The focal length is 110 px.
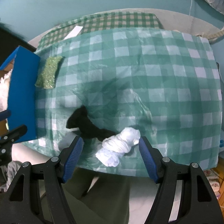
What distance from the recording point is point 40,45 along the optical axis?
2.450 ft

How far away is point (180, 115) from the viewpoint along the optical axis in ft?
0.65

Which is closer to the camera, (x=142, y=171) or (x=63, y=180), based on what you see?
(x=63, y=180)

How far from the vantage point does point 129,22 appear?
1.884 ft

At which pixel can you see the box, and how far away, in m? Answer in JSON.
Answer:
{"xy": [23, 96], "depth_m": 0.236}

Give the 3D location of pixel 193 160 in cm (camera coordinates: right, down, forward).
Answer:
(20.2, 12.1, 18.3)

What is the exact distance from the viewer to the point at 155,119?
21.1 cm

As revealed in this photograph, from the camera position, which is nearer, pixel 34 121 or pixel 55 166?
pixel 55 166

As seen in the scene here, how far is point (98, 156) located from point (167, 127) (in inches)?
6.09

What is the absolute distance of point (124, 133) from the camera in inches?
7.60

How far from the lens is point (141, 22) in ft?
1.81

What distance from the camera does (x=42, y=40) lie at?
0.74 metres

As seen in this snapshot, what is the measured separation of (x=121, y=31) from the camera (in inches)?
9.37

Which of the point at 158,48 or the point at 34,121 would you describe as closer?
the point at 158,48

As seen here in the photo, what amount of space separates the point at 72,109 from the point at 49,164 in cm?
20.1

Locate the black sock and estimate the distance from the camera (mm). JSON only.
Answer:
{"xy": [88, 125], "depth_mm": 211}

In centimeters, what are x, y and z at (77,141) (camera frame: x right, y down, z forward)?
(-3.6, 3.1, 10.6)

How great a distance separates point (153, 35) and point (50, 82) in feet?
1.05

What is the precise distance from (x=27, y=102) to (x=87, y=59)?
227 millimetres
